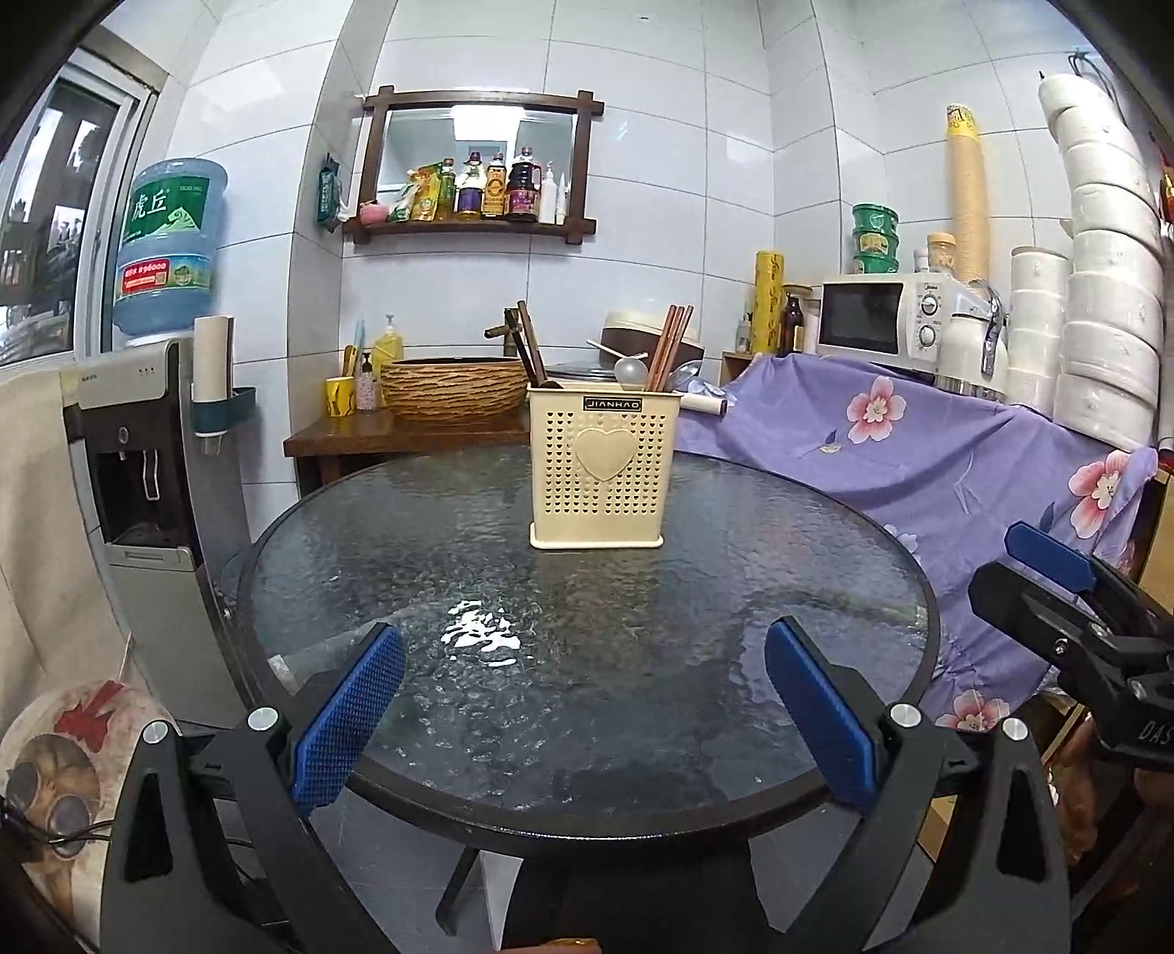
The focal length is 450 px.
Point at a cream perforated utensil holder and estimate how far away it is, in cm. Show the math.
Location: (601, 442)
Endpoints: (604, 384), (604, 547)
Span in the image = 547 - 384 = 163 px
Real span ≈ 16.1 cm
Distance from the camera = focal length × real span / span in the image = 450 × 16.1 / 163 = 44.4 cm
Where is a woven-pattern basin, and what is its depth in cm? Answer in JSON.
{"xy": [425, 389], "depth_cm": 92.5}
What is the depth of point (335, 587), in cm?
34.5
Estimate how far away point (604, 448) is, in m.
0.411
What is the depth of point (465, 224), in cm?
109.2
